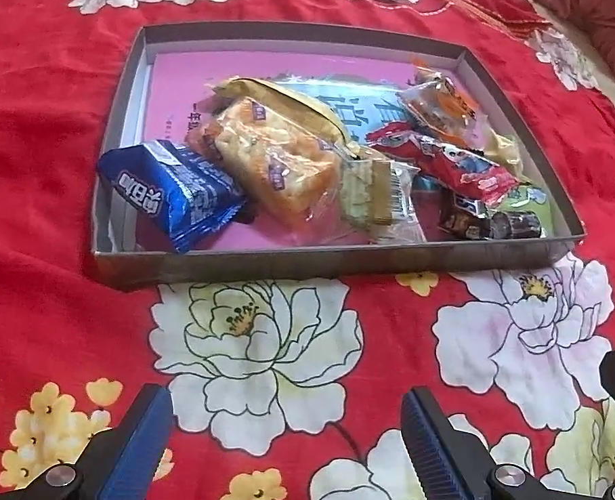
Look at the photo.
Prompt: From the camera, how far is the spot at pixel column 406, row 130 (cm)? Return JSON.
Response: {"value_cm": 28.4}

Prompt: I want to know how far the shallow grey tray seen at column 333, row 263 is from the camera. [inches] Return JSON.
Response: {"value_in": 8.2}

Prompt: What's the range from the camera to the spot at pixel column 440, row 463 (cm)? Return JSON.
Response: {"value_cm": 8.2}

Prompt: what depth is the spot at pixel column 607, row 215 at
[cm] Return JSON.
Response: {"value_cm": 31.9}

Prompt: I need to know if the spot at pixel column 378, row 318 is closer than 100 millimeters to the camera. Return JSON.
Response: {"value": false}

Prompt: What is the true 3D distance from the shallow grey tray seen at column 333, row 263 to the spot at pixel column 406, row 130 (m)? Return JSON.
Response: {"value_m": 0.132}

